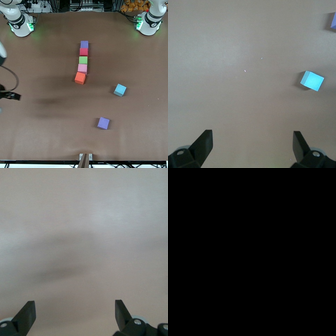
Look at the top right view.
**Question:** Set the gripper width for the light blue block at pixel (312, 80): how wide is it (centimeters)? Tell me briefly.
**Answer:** Best guess: 8.0 centimeters.

